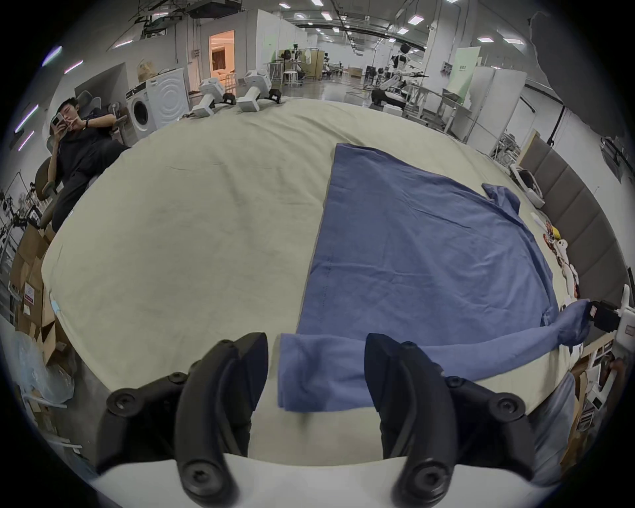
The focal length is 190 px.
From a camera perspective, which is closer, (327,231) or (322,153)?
(327,231)

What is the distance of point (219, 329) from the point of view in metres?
0.15

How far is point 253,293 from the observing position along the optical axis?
0.18 metres

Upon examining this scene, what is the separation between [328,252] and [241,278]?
3.86 inches

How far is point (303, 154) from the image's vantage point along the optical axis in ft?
1.10

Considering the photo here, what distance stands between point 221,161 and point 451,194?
0.48m

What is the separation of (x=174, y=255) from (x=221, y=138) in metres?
0.36

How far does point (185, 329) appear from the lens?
146 mm

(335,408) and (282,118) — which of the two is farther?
(282,118)

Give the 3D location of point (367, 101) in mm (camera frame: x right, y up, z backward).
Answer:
(1086, 3336, -3085)

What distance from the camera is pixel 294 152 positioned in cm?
33.9

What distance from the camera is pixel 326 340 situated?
15.7cm

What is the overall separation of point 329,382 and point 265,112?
764 millimetres

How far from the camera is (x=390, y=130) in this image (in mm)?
519

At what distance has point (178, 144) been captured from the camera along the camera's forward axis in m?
0.38

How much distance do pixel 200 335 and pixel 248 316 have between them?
0.176 feet

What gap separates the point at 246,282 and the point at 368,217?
0.582ft

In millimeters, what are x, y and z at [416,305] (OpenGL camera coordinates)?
(110, -57, -186)

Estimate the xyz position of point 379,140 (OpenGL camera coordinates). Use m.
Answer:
(0.170, 0.316, -0.439)

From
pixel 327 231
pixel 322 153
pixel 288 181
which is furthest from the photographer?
pixel 322 153

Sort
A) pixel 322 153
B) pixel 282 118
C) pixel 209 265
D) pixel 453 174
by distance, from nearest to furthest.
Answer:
pixel 209 265 < pixel 322 153 < pixel 453 174 < pixel 282 118

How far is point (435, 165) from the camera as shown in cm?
40.8
